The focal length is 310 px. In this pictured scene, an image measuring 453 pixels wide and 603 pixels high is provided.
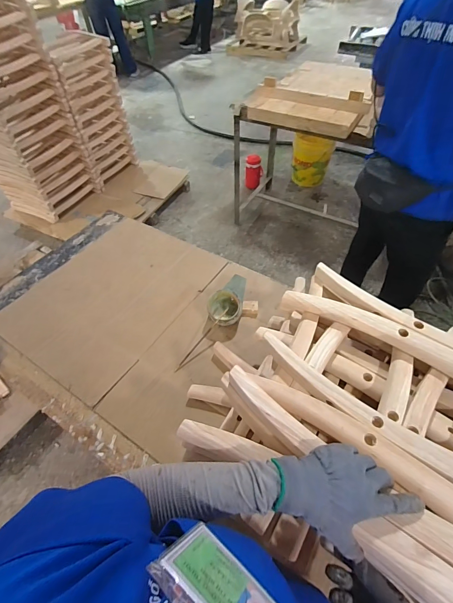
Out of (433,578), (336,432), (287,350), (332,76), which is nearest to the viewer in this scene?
(433,578)

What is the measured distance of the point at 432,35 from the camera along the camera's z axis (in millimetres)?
834

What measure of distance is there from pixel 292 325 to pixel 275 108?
4.518 ft

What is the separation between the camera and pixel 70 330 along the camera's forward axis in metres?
0.814

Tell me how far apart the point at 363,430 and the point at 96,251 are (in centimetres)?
91.3

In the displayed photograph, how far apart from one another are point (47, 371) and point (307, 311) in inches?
25.02

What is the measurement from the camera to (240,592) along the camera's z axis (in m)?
0.241

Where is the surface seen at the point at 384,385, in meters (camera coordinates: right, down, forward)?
(0.297, 0.158, 0.592)

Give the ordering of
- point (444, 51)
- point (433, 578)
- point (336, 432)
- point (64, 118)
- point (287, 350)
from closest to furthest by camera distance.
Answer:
point (433, 578) < point (336, 432) < point (287, 350) < point (444, 51) < point (64, 118)

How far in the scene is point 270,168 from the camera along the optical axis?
2607 mm

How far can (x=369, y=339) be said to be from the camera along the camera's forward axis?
0.686 m

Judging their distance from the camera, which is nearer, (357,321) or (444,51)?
(357,321)

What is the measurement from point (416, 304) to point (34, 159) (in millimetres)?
2604

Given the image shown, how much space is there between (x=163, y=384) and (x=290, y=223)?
1.951 meters

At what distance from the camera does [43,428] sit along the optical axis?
149.8 cm

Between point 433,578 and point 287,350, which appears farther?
point 287,350

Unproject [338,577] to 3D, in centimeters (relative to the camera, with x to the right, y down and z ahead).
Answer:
(14.2, 35.0, 39.7)

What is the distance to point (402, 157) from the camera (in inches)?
39.02

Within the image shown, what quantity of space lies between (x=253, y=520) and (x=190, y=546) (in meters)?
0.297

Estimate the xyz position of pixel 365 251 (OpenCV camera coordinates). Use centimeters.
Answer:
(62.4, -22.7, 140.8)

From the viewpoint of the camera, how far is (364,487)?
36.0 centimetres

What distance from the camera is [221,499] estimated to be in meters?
0.355

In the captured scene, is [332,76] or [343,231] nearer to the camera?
[332,76]
